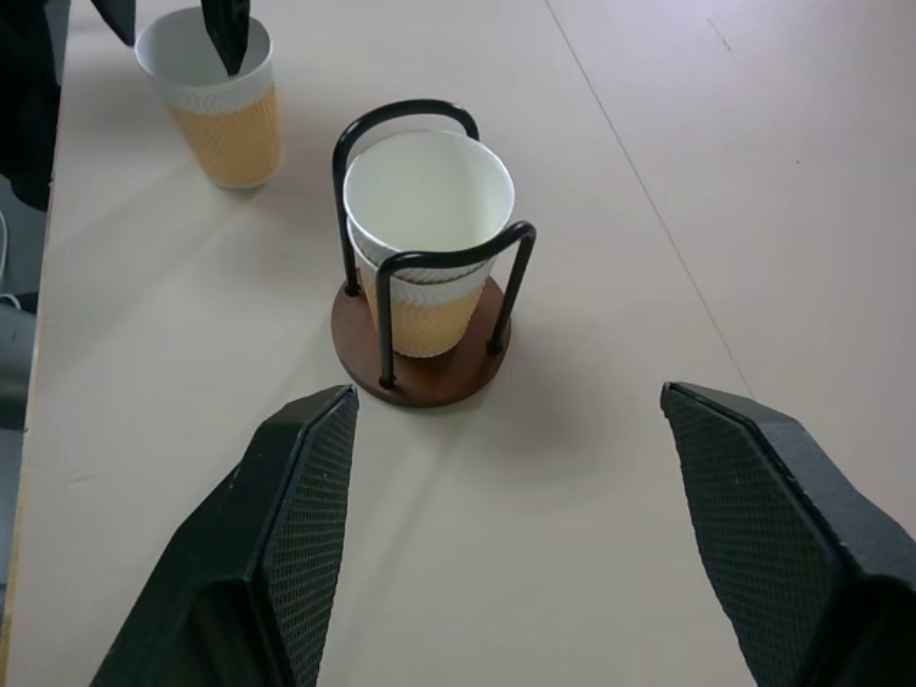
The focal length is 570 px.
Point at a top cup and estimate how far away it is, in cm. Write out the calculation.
Location: (424, 189)
Endpoints: (345, 208), (508, 177)
Size in the image = √((508 - 345)² + (208 - 177)²) = 166 px
Real size ≈ 7.3 cm
Distance = focal length · real size / size in the image = 570 · 7.3 / 166 = 25.1 cm
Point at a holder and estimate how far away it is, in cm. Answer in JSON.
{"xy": [447, 378], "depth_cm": 31.4}
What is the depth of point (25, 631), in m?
0.250
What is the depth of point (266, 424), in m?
0.080
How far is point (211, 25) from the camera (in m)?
0.303
